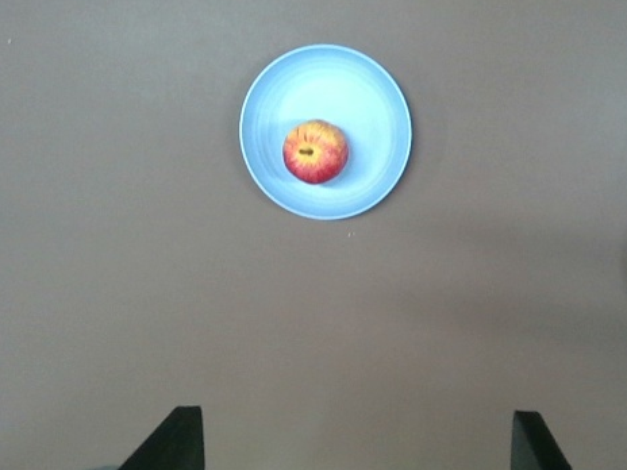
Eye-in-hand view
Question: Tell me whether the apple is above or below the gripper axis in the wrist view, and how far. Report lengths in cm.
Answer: Up 12.9 centimetres

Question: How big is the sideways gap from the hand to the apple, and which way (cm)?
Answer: Left 7.5 centimetres

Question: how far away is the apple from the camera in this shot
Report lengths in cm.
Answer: 57.2 centimetres

